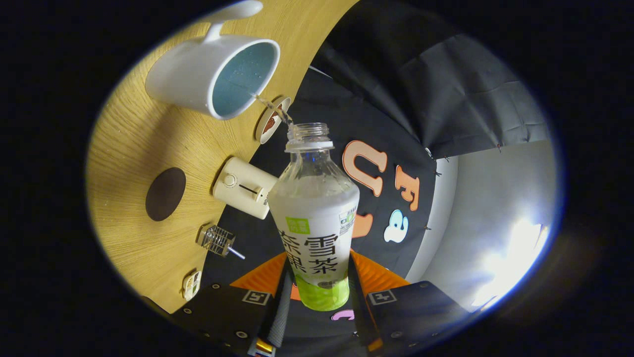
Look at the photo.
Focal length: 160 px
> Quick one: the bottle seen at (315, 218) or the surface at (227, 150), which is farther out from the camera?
the surface at (227, 150)
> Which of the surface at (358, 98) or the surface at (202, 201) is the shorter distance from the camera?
the surface at (202, 201)
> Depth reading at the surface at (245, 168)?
around 35.1 cm
